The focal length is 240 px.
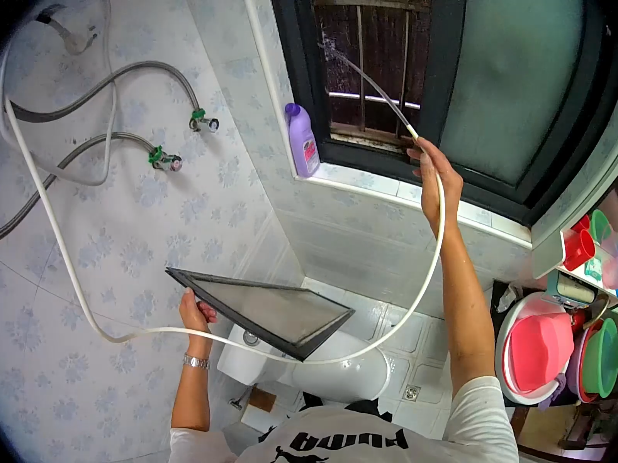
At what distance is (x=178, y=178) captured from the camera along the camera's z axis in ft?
1.59

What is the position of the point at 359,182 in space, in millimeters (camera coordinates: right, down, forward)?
(145, -141, 667)

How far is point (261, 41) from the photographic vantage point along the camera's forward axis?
1.180 feet

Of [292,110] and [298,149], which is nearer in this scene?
[292,110]

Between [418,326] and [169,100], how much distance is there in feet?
5.26

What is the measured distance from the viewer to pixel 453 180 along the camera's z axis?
0.30 meters

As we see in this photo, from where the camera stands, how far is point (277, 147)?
0.63 meters

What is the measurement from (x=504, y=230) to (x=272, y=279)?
1.01m

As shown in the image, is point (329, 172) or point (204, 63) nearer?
point (204, 63)

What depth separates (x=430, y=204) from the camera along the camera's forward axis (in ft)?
1.08

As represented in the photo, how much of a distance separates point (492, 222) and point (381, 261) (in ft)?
1.72

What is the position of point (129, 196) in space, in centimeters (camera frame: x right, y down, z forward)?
(-35.7, -7.4, 36.9)

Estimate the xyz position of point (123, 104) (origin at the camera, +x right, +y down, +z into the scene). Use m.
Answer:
(-0.347, -0.241, 0.291)

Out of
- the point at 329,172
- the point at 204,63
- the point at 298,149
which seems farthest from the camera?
the point at 329,172

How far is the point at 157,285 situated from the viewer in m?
0.51

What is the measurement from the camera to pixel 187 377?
0.35 metres

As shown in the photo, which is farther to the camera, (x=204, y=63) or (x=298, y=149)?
(x=298, y=149)

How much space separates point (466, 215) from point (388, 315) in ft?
3.43

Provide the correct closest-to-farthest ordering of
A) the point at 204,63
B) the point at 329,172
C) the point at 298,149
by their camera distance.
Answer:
the point at 204,63, the point at 298,149, the point at 329,172

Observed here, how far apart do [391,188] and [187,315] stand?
60.6 centimetres

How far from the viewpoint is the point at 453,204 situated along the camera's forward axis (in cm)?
31.4

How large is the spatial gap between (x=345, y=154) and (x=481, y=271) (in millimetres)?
627

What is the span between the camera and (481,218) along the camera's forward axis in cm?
55.8
